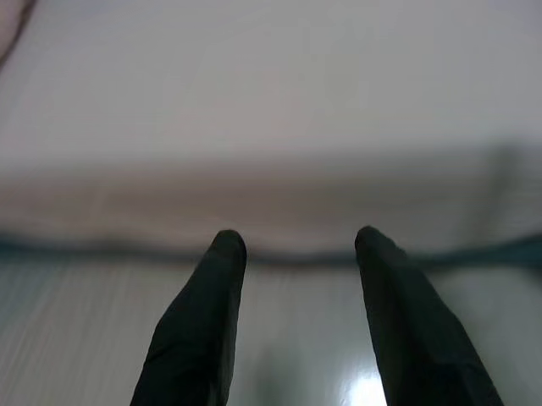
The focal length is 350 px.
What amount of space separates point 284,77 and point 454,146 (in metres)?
0.247

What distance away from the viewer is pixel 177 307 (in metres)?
0.067

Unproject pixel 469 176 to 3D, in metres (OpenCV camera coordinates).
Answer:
(0.237, -0.031, 0.418)

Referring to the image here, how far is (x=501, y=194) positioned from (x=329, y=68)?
0.282 m

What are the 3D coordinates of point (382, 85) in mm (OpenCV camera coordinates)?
(145, -156, 462)

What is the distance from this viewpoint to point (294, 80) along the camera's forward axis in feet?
1.625

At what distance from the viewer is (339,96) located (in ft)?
1.531

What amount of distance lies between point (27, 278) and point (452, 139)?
1.129 meters

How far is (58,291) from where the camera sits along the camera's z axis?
37.45 inches

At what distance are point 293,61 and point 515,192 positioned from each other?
1.138 feet

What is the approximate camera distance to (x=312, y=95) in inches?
18.70

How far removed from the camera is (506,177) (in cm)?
41.1

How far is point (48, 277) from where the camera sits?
3.209 feet

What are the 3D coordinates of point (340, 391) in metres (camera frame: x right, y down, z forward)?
(0.131, 0.372, 0.678)

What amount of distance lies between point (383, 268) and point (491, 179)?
1.361 feet

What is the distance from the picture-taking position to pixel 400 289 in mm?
73

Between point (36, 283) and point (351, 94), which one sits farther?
point (36, 283)

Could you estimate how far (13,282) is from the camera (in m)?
0.995

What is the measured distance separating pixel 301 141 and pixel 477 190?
230 mm
